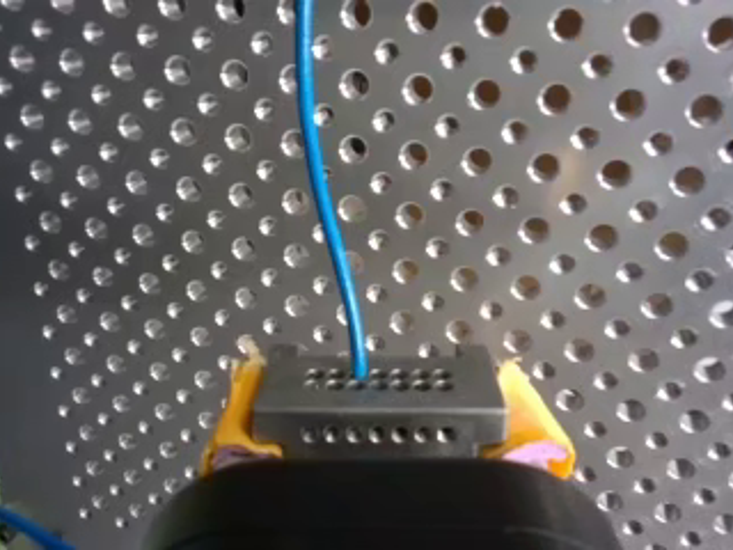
Operator: Give me the range from the camera to the grey connector at (381, 388). I need it in centimetres. Reply in plain English.
Robot: The distance from the camera to the grey connector at (381, 388) is 12 centimeters.
Operator: When you look at this picture and think about how far things are from the camera, which would you say is nearer, the point at (482, 420) or the point at (225, 79)? Reply in plain English.
Robot: Between the point at (482, 420) and the point at (225, 79), the lens is nearest to the point at (482, 420).
Operator: How far does the point at (502, 195) lie from the point of view of this shot (centimetres)? Reply in plain English.
Robot: The z-distance from the camera to the point at (502, 195) is 22 centimeters.
